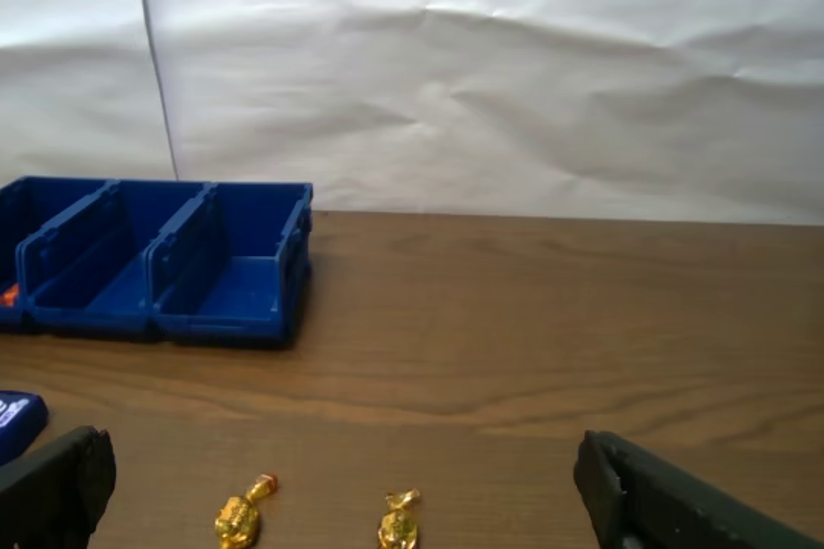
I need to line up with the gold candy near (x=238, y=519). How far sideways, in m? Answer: 0.06 metres to the left
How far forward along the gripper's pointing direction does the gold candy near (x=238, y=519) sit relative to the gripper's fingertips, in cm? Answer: 9 centimetres
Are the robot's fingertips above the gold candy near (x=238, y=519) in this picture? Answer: yes
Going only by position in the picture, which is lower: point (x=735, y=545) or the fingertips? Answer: point (x=735, y=545)
